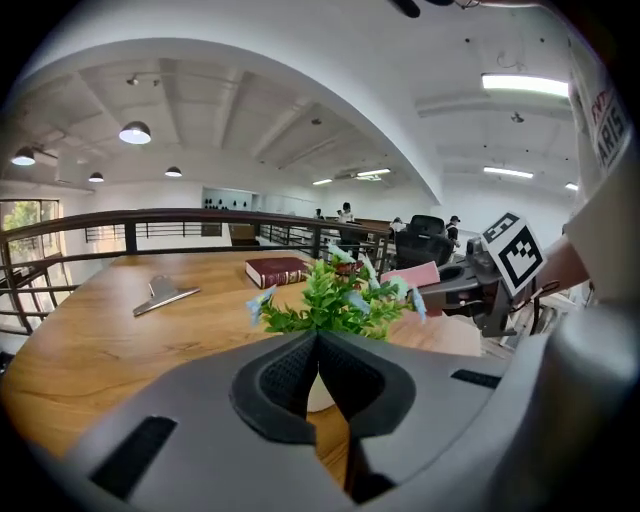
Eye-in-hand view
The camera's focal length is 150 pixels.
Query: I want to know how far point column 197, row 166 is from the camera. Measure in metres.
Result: The camera is 3.636 metres from point column 197, row 166.
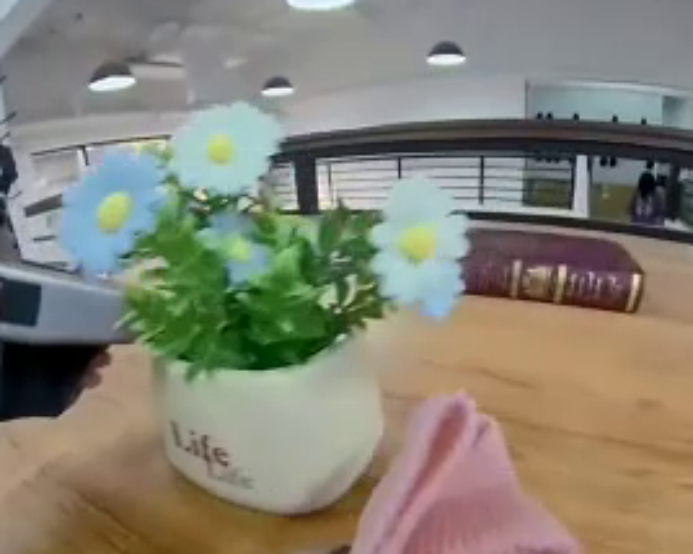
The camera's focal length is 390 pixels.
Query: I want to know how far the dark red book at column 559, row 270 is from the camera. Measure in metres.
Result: The camera is 0.381 metres from the dark red book at column 559, row 270.
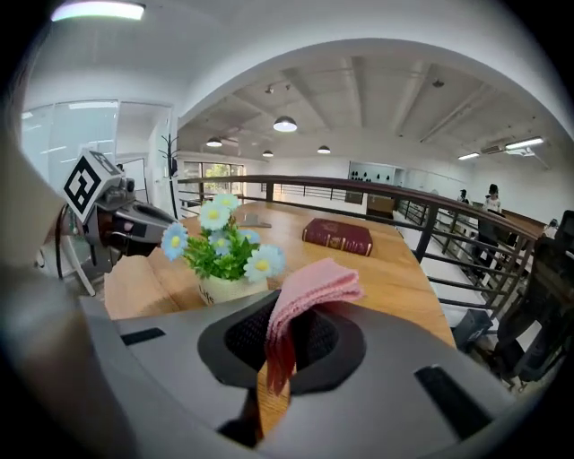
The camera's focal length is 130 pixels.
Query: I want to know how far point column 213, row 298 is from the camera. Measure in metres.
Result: The camera is 0.171 metres from point column 213, row 298.
